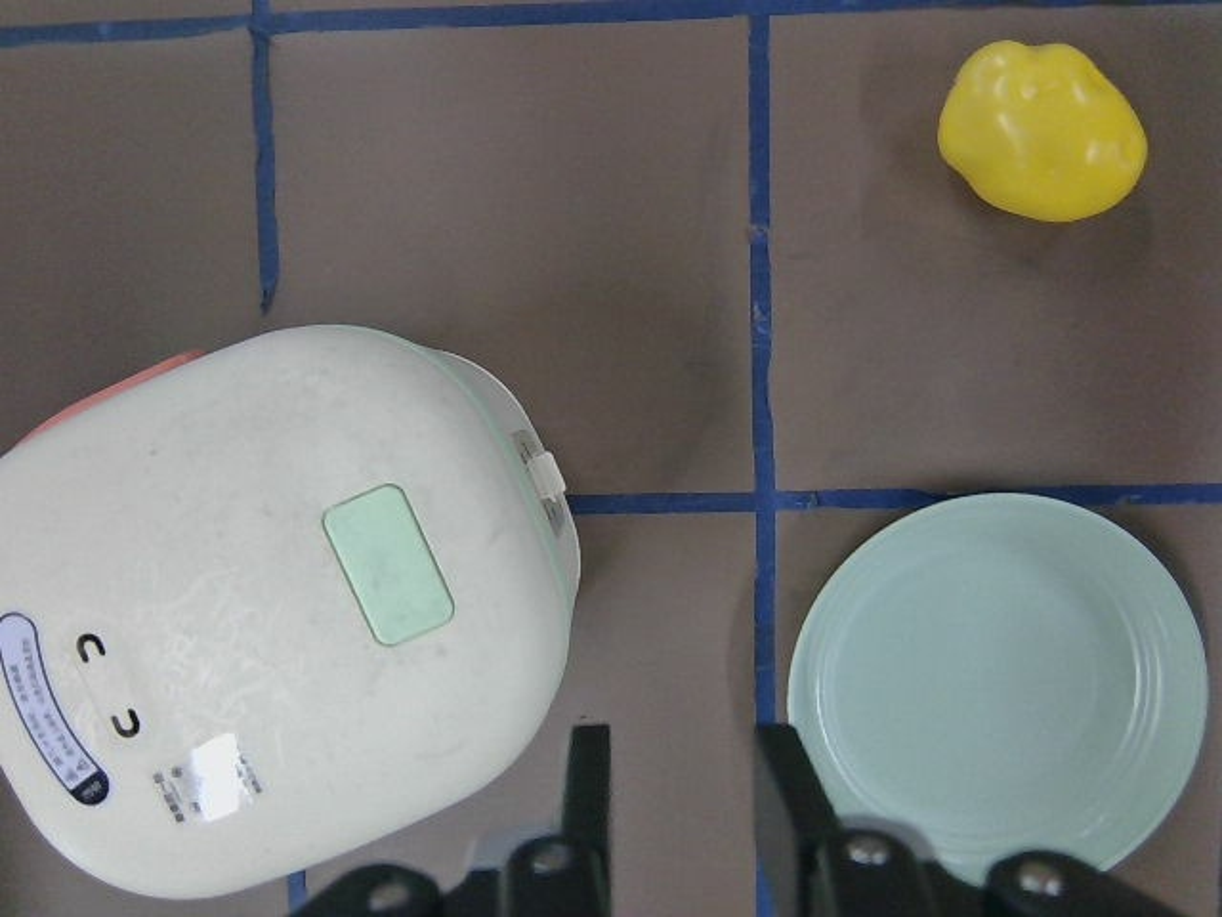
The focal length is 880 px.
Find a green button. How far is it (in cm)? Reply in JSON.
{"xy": [388, 562], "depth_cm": 26.2}
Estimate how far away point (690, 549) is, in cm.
44.8
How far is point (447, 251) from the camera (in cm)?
43.9
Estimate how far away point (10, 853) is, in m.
0.468
